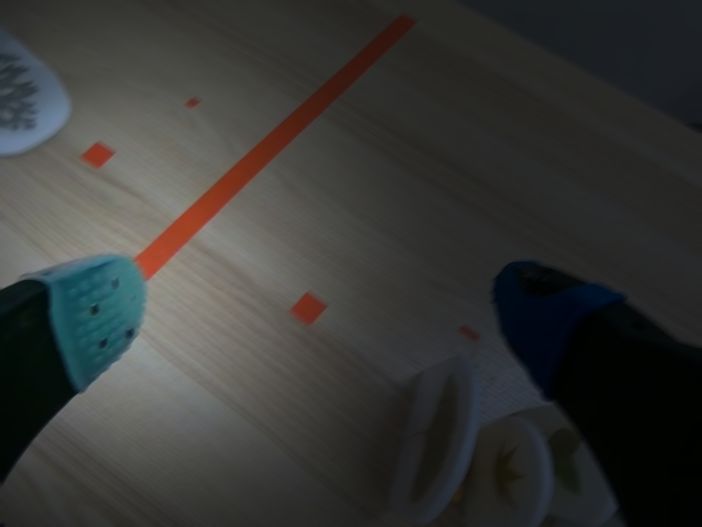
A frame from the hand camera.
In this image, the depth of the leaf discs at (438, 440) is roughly 23.2 centimeters.
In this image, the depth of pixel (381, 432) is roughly 29.7 centimeters.
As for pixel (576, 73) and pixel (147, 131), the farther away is pixel (576, 73).
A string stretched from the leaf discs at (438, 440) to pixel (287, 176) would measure 24.1 centimeters.
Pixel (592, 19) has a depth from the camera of 115.3 centimeters.
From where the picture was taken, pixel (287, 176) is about 36.9 centimeters away.
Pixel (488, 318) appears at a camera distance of 34.1 centimeters.
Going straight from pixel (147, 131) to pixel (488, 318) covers 32.8 centimeters.
